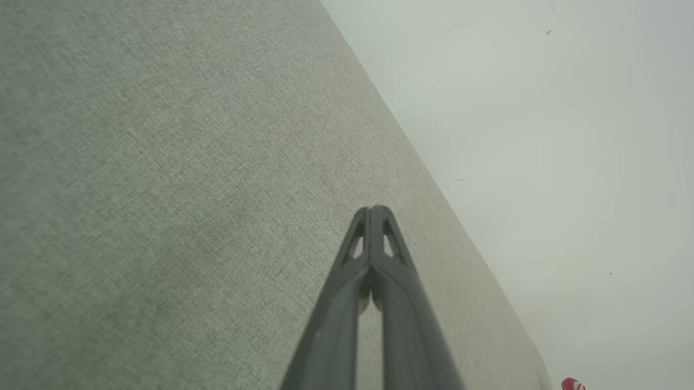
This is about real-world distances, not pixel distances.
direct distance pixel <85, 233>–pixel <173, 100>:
9 cm
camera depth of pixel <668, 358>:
71 cm
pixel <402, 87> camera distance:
58 cm
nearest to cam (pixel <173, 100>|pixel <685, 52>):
Pixel <173, 100>
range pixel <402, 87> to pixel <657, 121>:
44 cm
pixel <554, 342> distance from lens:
81 cm
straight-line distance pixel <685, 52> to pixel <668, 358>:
76 cm
